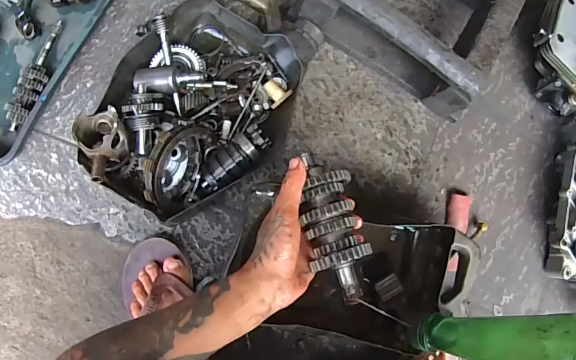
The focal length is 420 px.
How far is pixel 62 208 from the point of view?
531mm

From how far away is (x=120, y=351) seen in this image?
1.038ft

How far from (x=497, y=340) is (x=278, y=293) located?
19.9cm

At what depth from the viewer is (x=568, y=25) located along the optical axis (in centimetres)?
54.4

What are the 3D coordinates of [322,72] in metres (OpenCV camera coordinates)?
(0.049, -0.157, 0.602)

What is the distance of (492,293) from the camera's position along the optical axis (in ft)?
1.965

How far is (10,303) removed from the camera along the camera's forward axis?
20.34 inches

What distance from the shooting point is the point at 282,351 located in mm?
555

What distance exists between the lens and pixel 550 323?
0.212 metres

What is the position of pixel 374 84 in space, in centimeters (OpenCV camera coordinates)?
(12.8, -14.5, 61.2)

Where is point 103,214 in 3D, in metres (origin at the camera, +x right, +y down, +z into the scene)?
(-0.254, 0.042, 0.541)

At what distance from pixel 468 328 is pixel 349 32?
0.435 meters

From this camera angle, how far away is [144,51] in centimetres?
51.9

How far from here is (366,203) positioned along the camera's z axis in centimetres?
59.2

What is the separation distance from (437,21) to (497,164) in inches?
10.03
